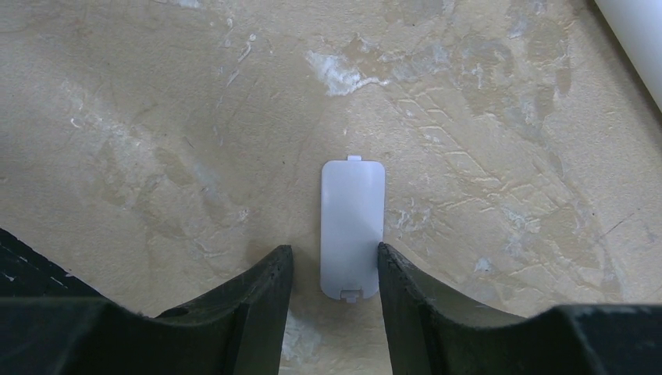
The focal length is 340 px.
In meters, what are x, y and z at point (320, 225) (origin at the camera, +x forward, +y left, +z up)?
(0.151, 0.007, -0.015)

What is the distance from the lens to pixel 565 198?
0.519 ft

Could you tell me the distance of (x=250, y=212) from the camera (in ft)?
0.48

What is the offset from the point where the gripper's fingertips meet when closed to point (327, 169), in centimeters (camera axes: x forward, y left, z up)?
(-0.3, 0.2, 3.6)

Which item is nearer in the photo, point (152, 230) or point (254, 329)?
point (254, 329)

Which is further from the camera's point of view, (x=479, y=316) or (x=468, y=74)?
(x=468, y=74)

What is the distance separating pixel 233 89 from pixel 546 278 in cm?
17.0

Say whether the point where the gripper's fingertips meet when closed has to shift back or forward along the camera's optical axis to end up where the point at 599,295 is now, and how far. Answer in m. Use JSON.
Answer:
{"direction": "forward", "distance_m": 0.022}

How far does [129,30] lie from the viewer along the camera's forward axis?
12.9cm

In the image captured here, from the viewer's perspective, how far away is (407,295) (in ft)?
0.28

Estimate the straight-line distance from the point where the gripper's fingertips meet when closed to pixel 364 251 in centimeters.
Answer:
1.5

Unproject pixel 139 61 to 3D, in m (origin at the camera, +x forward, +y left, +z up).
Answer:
(0.132, 0.078, 0.051)

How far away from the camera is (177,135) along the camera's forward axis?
138 millimetres

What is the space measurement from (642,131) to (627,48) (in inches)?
1.68

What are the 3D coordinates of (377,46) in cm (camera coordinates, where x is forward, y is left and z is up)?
(13.8, -1.6, 5.9)

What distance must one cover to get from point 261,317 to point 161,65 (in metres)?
0.11

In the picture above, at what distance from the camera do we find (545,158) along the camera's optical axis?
15.3 centimetres

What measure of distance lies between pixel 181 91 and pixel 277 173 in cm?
5.0

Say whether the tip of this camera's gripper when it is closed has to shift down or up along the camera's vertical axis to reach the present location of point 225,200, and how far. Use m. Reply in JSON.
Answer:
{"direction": "up", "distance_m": 0.023}

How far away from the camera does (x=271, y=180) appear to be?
0.14 metres

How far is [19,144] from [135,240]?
2.26 inches

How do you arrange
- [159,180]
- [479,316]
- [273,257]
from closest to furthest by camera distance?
[479,316]
[273,257]
[159,180]

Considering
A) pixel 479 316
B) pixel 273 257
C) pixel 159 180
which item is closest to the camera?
pixel 479 316

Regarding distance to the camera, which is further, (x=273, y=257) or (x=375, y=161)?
(x=375, y=161)

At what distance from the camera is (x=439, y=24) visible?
0.14m

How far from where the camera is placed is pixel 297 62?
136 millimetres
